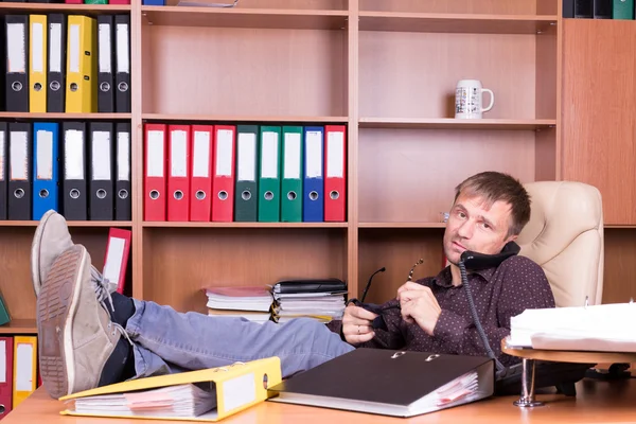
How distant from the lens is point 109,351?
1.42 metres

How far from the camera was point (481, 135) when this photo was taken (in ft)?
10.3

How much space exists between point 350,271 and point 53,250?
1.45 meters

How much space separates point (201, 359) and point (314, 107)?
1.68m

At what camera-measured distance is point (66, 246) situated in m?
1.54

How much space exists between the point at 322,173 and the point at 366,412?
1.77m

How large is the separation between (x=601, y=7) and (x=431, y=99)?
0.70 meters

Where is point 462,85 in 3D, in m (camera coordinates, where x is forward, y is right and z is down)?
(2.92, 0.53, -0.46)

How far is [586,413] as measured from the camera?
44.8 inches

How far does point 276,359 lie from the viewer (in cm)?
129

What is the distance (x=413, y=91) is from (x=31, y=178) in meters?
1.46

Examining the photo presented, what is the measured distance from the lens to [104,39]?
2.77m

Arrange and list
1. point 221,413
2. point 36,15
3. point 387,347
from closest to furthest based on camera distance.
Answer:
point 221,413 → point 387,347 → point 36,15

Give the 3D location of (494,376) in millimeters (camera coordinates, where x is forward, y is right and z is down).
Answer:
(1258, 278, 259)

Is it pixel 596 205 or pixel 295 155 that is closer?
pixel 596 205

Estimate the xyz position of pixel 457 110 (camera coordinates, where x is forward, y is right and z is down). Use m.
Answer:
(2.93, 0.51, -0.37)

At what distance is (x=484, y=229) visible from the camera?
2000 millimetres

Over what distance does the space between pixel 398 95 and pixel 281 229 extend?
0.69 metres

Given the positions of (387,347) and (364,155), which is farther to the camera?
(364,155)

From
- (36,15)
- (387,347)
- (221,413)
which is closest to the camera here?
(221,413)

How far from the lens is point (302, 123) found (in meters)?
2.90

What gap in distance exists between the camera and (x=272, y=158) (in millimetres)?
2811

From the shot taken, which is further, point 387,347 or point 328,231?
point 328,231
